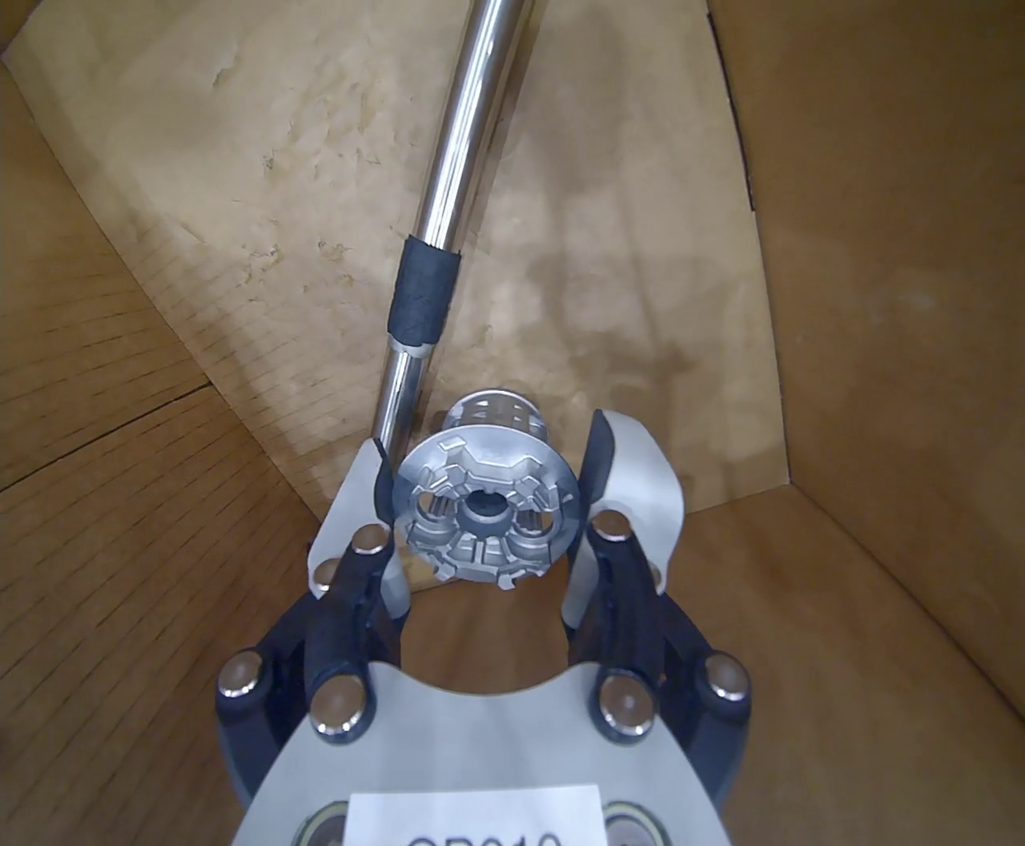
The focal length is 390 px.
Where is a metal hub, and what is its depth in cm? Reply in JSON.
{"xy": [485, 501], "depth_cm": 12.3}
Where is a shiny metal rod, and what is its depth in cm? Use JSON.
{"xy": [496, 25], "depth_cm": 9.8}
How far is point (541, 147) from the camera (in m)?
0.122
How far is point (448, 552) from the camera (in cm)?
12.0
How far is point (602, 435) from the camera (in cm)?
10.7
